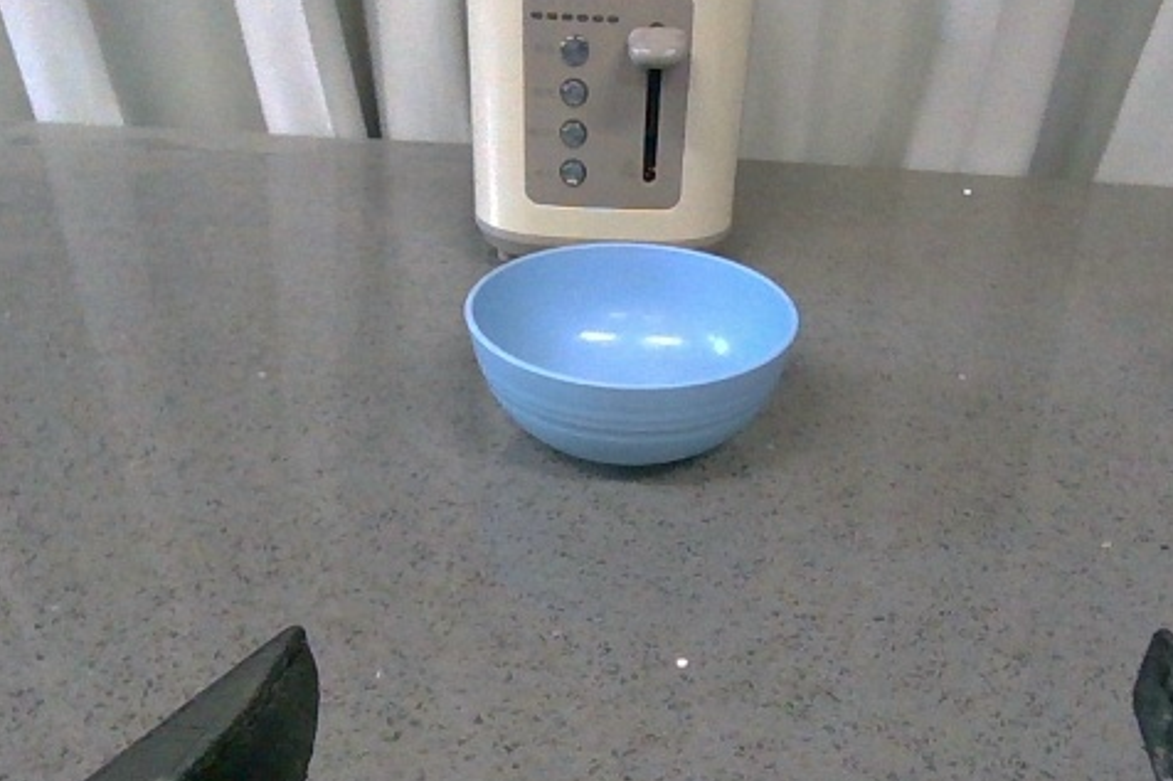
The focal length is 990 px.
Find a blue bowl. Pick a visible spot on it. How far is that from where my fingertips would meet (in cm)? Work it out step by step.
Where the fingertips would meet: pixel (711, 665), depth ≈ 10.2 cm
Blue bowl: pixel (629, 351), depth ≈ 46.6 cm
Ahead = object depth - fingertip depth = 46.6 - 10.2 = 36.4 cm
Right of the fingertips ≈ -0.7 cm
Down from the fingertips ≈ -7.2 cm
Total distance = sqrt(ahead^2 + right^2 + down^2) = sqrt(36.4^2 + (-0.7)^2 + (-7.2)^2) = 37.1 cm
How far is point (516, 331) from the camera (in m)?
0.431
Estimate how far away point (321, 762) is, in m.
0.272
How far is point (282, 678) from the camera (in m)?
0.091
